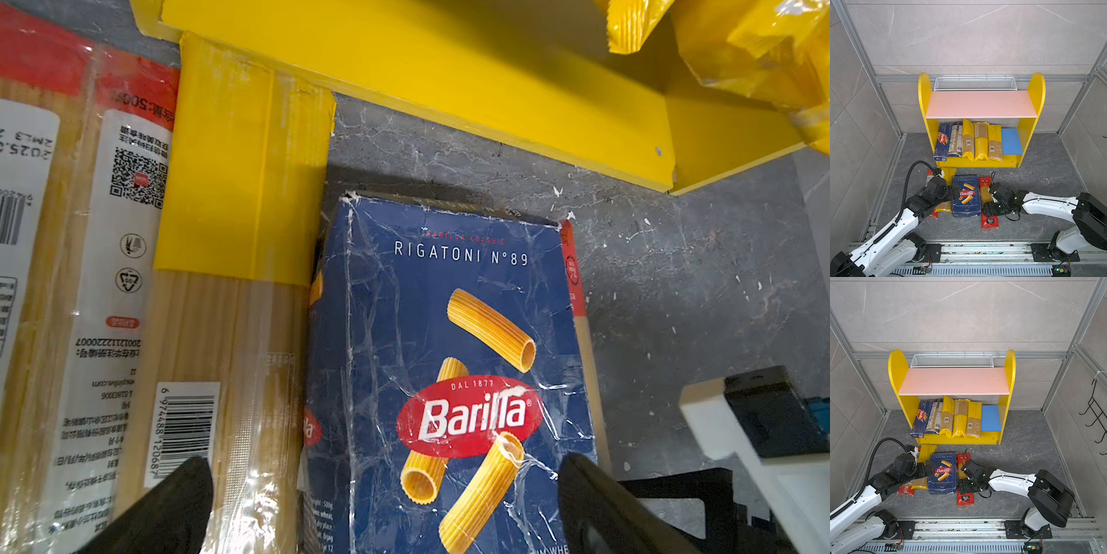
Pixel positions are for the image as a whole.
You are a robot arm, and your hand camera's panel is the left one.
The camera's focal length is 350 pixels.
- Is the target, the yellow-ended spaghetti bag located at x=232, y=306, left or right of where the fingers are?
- left
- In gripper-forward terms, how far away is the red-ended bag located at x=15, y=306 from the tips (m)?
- 0.061 m
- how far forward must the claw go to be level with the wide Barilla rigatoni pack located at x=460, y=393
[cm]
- 7.3 cm
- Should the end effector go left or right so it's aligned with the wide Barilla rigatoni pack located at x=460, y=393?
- right
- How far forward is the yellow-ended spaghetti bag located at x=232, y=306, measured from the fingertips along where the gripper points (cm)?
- 8.8 cm
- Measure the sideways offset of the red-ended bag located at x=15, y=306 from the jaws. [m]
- left 0.144 m
